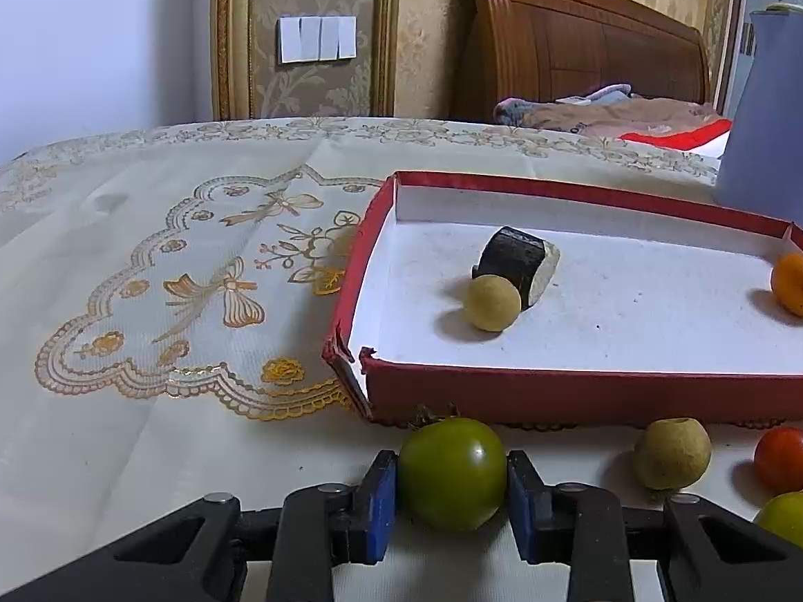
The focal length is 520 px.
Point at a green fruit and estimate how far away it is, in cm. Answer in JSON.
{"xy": [454, 461], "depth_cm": 13.5}
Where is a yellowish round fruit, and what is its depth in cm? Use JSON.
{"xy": [492, 302], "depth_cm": 23.5}
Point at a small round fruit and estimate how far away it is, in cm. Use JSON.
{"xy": [799, 518], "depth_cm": 13.0}
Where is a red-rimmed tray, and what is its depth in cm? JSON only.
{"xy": [657, 318], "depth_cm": 26.9}
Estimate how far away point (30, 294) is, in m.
0.240
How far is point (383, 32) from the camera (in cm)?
94.8
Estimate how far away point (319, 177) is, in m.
0.404
